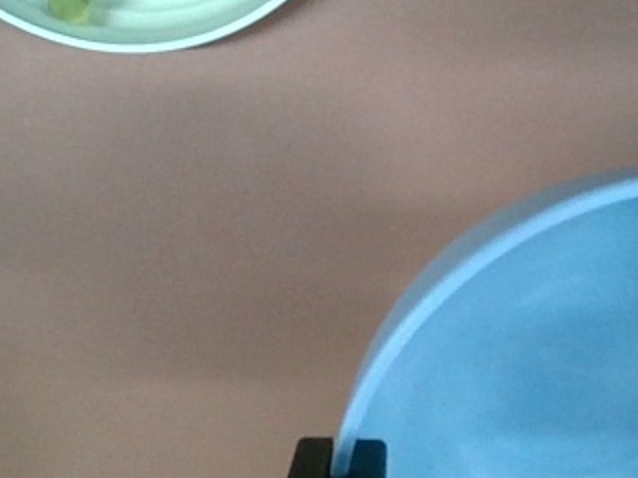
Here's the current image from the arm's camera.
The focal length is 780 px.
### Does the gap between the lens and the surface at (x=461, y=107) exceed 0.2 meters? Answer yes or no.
Yes.

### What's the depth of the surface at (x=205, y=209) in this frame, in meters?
0.353 meters.

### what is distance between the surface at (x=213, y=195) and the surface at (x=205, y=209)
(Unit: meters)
0.008 meters.

